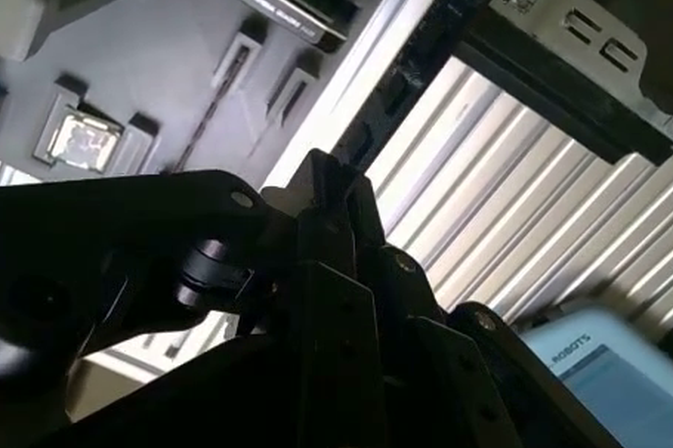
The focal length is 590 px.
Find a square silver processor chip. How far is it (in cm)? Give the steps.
Position in the image: (85, 139)
Opposite edges: (55, 132), (111, 151)
Apparent size = sqrt((111 - 55)^2 + (151 - 132)^2) = 59 px
Actual size ≈ 3.3 cm
Depth = focal length * actual size / apparent size = 590 * 3.3 / 59 = 33.0 cm
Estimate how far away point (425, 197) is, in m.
0.381
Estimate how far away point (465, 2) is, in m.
0.130
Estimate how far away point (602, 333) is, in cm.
39.1
